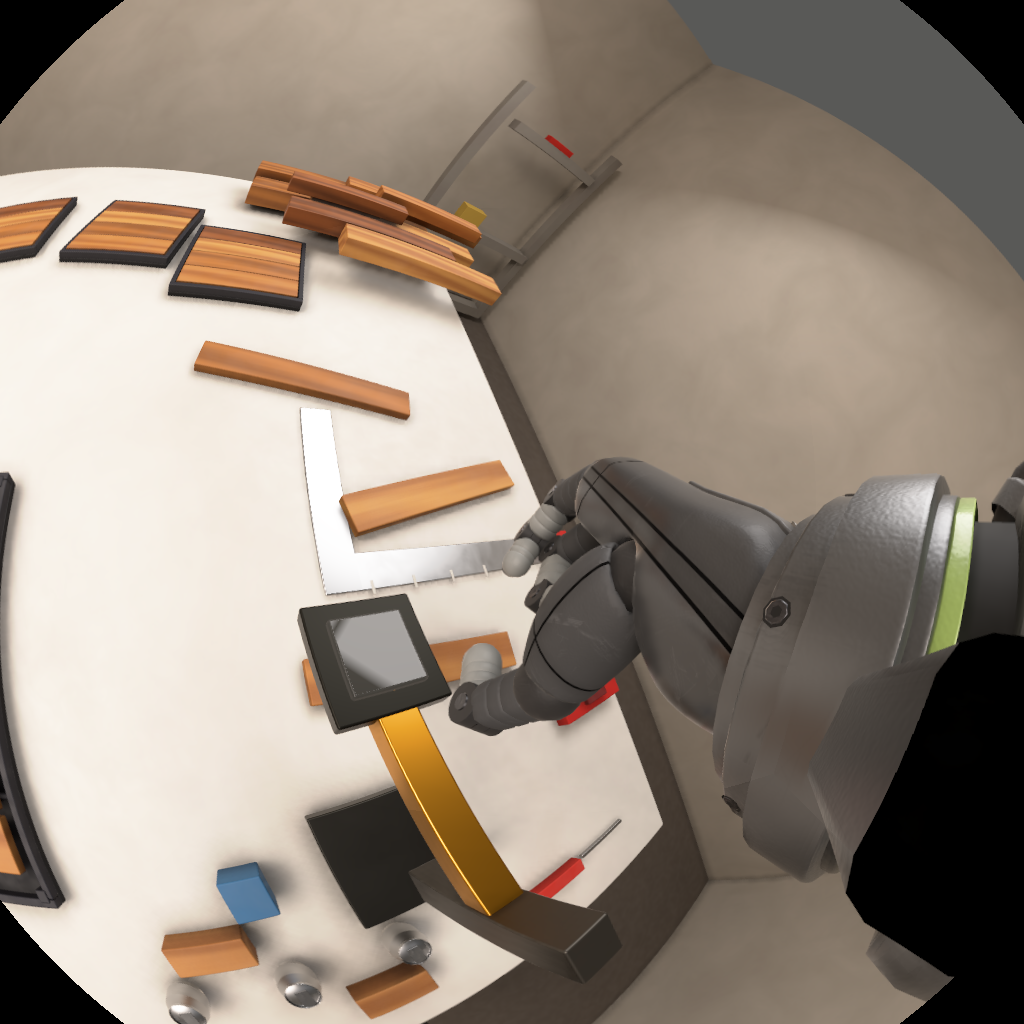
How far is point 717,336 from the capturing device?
1.50 meters

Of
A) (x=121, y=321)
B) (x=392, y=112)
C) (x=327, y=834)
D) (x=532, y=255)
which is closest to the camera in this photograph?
(x=327, y=834)

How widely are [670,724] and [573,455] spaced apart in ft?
5.14

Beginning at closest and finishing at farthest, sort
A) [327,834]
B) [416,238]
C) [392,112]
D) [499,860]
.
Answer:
[499,860], [327,834], [416,238], [392,112]

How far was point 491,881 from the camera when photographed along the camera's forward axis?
0.16m

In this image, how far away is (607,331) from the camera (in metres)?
1.93

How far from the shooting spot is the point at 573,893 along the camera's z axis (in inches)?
14.10

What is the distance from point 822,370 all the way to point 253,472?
6.093 ft

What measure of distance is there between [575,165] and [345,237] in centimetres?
185.9

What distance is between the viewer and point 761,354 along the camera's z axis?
1.36m

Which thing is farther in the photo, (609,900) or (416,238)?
(609,900)

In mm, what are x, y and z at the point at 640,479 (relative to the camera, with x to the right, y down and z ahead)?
(31, -8, 90)

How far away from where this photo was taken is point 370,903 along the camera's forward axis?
0.22 metres

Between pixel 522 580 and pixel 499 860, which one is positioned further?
pixel 522 580

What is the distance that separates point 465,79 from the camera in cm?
113.1

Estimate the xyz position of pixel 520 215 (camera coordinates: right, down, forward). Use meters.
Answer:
(0.060, -2.086, 2.169)

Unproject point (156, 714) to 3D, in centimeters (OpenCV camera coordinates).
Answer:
(-33.5, 19.1, 21.7)

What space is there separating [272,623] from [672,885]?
2.30 metres

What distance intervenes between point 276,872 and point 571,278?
2.66 metres

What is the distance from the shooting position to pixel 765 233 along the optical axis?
1.22 metres

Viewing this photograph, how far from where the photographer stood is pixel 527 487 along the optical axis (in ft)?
2.42

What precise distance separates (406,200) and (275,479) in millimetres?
872

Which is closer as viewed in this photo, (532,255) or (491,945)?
(491,945)
